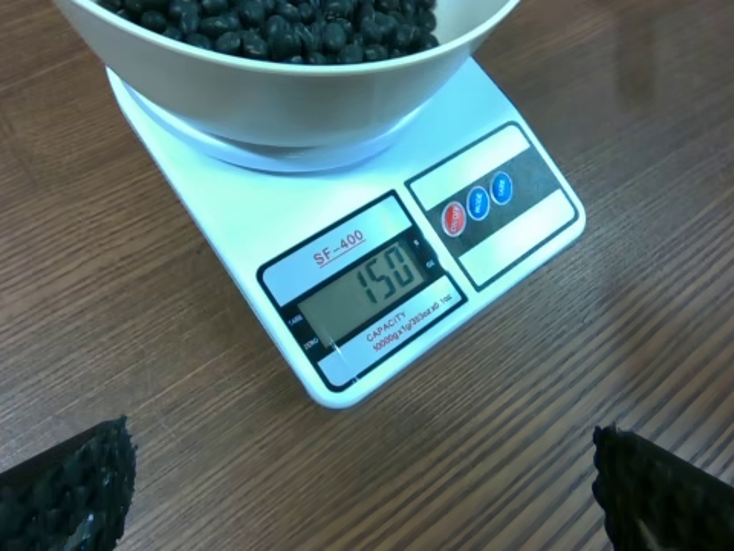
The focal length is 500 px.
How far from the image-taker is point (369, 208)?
0.204 meters

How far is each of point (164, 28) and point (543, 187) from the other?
16.7 cm

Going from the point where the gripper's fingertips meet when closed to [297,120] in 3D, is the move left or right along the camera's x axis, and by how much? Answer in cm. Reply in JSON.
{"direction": "left", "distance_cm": 2.2}

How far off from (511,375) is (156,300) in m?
0.153

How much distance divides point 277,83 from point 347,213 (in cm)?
8.0

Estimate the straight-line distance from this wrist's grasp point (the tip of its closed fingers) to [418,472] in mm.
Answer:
113

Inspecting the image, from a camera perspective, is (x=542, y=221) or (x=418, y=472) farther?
(x=542, y=221)

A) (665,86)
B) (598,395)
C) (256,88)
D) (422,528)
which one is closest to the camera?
(256,88)

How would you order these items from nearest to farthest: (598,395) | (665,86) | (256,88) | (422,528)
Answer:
1. (256,88)
2. (422,528)
3. (598,395)
4. (665,86)

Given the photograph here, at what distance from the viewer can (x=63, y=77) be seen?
0.225 meters

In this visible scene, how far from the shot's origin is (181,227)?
212mm

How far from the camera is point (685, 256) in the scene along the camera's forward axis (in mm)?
255

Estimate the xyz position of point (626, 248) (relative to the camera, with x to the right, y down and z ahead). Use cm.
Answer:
(13.2, -1.4, 24.9)

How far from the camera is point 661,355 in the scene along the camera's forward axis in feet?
0.769

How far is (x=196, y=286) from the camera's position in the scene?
0.205m

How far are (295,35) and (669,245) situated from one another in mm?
211

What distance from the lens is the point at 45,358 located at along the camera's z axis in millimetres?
187

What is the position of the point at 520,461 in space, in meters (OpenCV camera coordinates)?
(0.065, 0.078, 0.206)

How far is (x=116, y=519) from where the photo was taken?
91mm

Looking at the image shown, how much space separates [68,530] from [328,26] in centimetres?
16.9

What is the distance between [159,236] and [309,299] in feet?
0.237

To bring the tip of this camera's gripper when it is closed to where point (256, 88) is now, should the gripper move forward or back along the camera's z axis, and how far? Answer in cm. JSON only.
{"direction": "forward", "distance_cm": 3.4}

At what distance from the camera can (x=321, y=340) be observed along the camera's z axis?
0.187m

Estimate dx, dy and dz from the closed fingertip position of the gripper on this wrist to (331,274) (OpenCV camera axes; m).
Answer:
(-0.015, -0.034, 0.099)

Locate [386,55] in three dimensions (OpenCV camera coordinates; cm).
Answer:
(0.7, -8.4, 18.9)

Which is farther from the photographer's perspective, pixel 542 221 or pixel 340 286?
pixel 542 221
